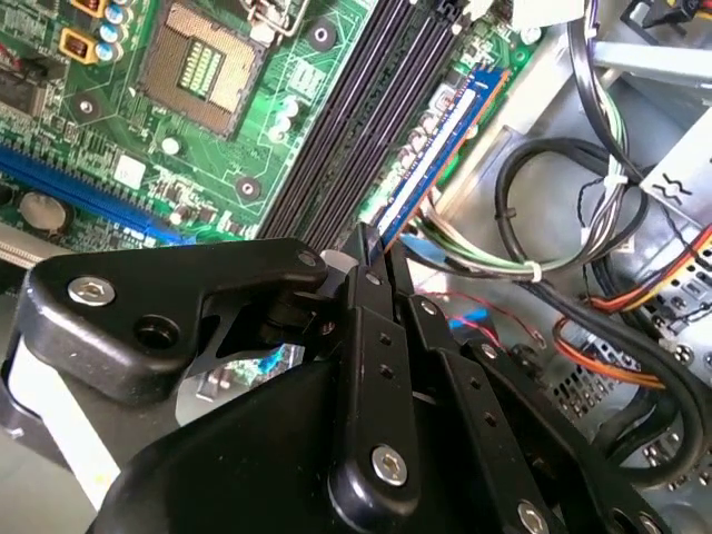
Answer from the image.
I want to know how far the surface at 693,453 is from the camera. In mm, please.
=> 160 millimetres.
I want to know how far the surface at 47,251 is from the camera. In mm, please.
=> 215 millimetres.
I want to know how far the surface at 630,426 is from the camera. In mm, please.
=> 210 millimetres.
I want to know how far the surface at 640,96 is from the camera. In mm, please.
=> 200 millimetres.
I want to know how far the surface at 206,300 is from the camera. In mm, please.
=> 83 millimetres.
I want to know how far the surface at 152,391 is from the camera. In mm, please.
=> 66 millimetres.
